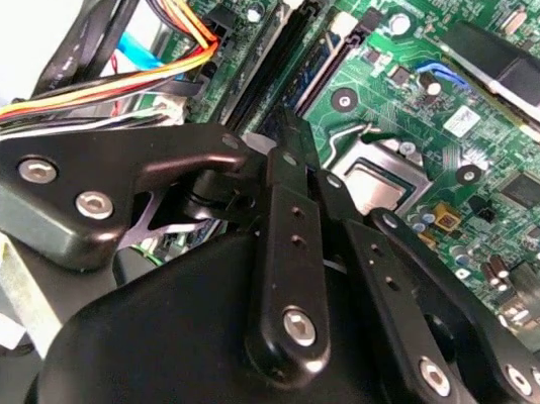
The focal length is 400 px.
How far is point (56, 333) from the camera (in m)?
0.064
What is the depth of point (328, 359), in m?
0.064
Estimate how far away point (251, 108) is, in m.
0.182
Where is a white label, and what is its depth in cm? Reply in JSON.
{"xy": [463, 120], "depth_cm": 18.1}
